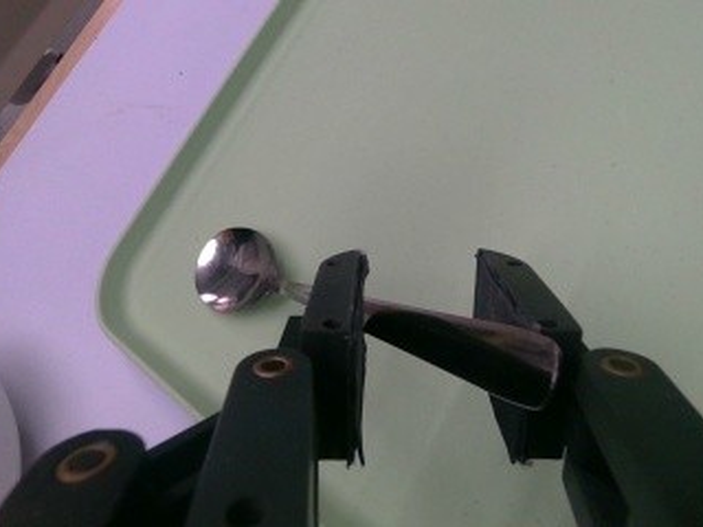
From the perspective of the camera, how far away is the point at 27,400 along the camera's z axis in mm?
241

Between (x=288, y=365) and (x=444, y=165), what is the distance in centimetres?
12.7

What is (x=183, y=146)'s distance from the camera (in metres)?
0.240

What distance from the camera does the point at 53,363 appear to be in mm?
242

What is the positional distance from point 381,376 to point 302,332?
0.287 feet

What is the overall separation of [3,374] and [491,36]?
0.960 ft

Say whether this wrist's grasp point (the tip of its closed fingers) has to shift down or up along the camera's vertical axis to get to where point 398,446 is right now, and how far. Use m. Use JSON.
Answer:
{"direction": "down", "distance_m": 0.049}

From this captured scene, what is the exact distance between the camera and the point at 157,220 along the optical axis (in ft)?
0.785

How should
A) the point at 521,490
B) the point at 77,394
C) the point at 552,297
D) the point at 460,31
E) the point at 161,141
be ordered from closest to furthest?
the point at 552,297 → the point at 521,490 → the point at 460,31 → the point at 77,394 → the point at 161,141

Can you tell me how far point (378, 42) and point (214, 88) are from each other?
10.4 centimetres

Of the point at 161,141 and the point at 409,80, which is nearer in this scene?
the point at 409,80

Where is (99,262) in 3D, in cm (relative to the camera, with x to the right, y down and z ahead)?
(-13.3, -0.1, 25.8)

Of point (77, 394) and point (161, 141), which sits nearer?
point (77, 394)

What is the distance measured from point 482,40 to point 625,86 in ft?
0.203

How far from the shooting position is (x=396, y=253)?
0.572ft

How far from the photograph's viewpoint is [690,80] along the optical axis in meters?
0.148

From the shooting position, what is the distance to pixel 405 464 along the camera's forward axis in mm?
145

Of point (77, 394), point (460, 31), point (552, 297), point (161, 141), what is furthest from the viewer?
point (161, 141)

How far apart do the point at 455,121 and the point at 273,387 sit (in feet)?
0.484

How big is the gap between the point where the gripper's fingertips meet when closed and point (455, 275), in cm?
5.2

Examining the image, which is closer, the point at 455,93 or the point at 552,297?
the point at 552,297

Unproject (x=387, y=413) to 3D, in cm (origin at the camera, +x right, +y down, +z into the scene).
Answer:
(1.2, 4.8, 15.3)

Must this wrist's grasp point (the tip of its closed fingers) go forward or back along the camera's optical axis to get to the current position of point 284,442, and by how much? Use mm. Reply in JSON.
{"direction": "back", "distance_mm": 57}

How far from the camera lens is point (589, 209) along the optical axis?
148 mm

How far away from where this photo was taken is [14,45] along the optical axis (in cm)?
117.2

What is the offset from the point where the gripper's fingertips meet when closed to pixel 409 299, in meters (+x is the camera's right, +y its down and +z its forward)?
(0.006, 0.005, 0.052)

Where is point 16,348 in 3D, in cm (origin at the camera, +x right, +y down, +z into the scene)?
(-18.0, 4.5, 26.2)
